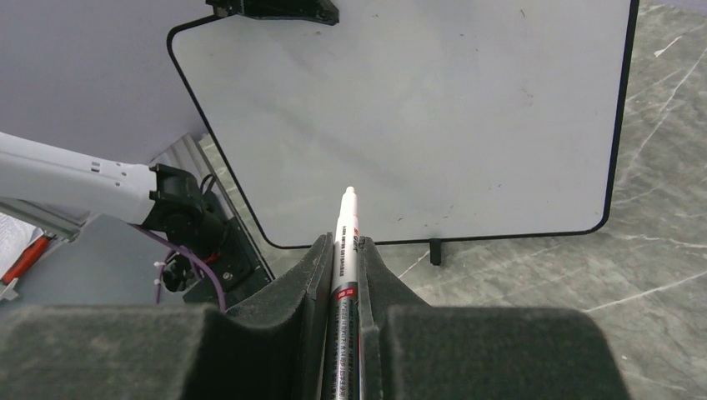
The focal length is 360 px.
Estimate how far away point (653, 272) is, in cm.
37.1
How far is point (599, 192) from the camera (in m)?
0.365
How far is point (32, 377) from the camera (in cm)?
3.0
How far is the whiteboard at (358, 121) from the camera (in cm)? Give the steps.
Physical span ≈ 40.9 cm
Endpoints: (210, 128), (622, 110)
Apparent span = √((622 - 210)² + (128 - 110)²) = 412 px
Distance from the camera = focal length · physical span / apparent span = 360 · 40.9 / 412 = 35.7 cm
